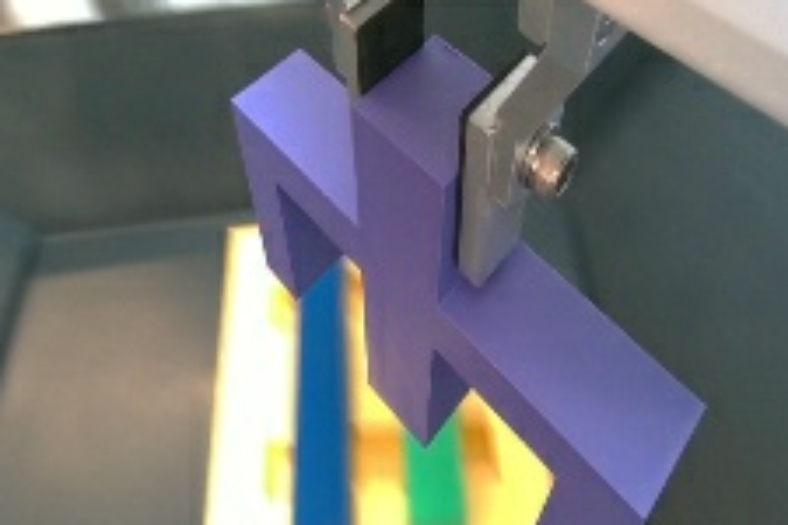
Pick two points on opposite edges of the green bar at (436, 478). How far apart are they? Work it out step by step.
Actual size ≈ 3.3 cm
Opposite edges: (407, 481), (459, 477)
Size in the image = √((459 - 407)² + (481 - 477)²) = 52 px
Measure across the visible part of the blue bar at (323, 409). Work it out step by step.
Actual size ≈ 3.0 cm
Opposite edges: (299, 409), (344, 409)
Size in the image = 344 - 299 = 45 px
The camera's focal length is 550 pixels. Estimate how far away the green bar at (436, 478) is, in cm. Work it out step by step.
Depth = focal length · actual size / size in the image = 550 · 3.3 / 52 = 34.9 cm
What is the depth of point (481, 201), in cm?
12.2
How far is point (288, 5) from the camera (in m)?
0.44
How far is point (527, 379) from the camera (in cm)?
13.6
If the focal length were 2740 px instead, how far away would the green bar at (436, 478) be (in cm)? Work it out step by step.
Depth = focal length · actual size / size in the image = 2740 · 3.3 / 52 = 173.9 cm
